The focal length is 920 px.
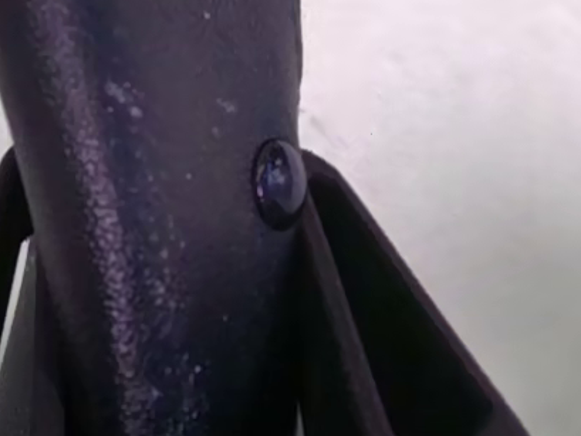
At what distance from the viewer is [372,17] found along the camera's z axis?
26.9 cm

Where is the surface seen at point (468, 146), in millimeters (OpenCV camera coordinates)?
(48, -20, 272)

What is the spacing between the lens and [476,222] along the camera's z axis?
0.886 feet

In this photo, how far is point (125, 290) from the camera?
78mm

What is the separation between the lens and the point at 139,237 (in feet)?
0.256

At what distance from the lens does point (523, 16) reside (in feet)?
0.916

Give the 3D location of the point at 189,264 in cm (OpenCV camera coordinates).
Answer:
(-0.9, 0.4, 8.2)

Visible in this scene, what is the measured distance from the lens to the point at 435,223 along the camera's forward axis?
0.878ft

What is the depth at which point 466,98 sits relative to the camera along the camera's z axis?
10.75 inches

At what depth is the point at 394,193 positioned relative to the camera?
0.266 meters

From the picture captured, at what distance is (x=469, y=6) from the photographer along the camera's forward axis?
0.905ft

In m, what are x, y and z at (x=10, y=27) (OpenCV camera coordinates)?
(-0.023, -0.015, 0.071)
